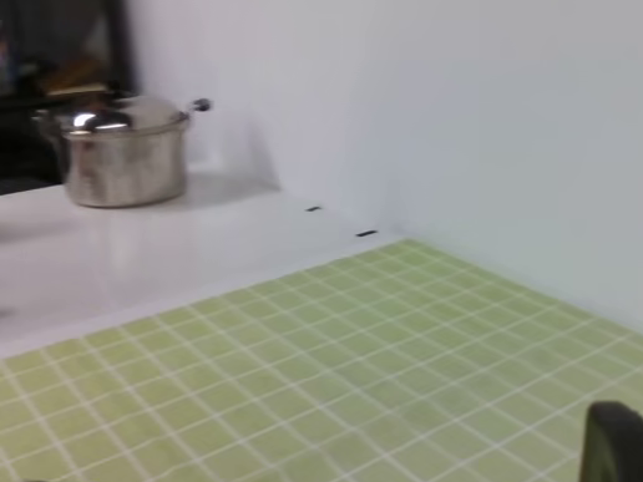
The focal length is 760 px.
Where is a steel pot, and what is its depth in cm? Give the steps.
Position in the image: (120, 145)
Opposite edges: (123, 99), (127, 206)
Size in the image = √((127 - 123)² + (206 - 99)²) = 107 px
Physical size ≈ 18.1 cm
Distance = focal length × physical size / size in the image = 760 × 18.1 / 107 = 128.6 cm
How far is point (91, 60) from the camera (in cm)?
185.7
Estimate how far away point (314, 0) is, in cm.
111.0
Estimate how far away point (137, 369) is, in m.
0.729
